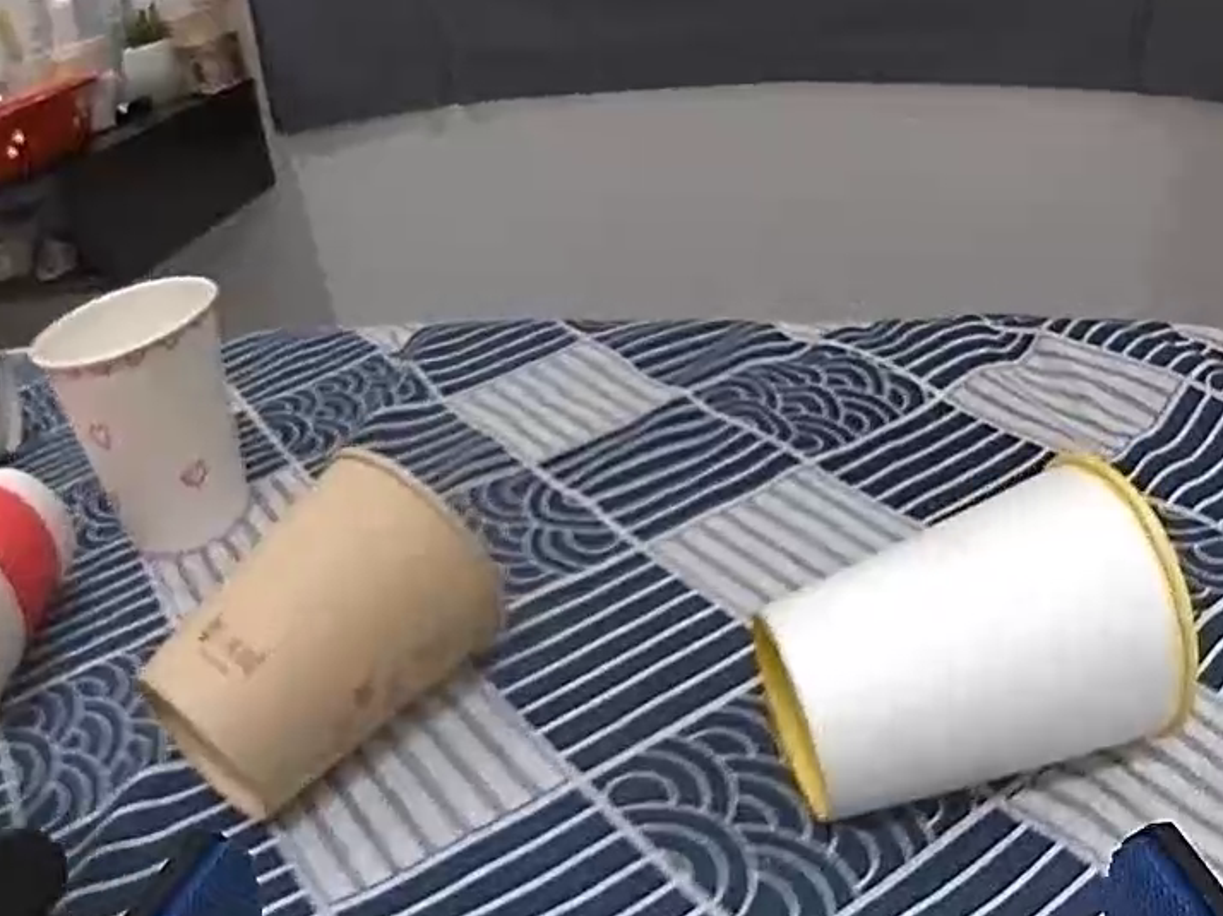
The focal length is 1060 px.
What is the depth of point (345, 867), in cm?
24.6
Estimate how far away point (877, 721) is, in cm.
21.7
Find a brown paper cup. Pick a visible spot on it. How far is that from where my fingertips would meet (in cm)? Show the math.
Where the fingertips would meet: at (677, 833), depth ≈ 12.9 cm
Brown paper cup: at (372, 589), depth ≈ 25.6 cm
Ahead = object depth − fingertip depth = 25.6 − 12.9 = 12.7 cm
Right of the fingertips ≈ -7.5 cm
Down from the fingertips ≈ -2.5 cm
Total distance = √(ahead² + right² + down²) = √(12.7² + (-7.5)² + (-2.5)²) = 15.0 cm
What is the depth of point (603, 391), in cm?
44.2
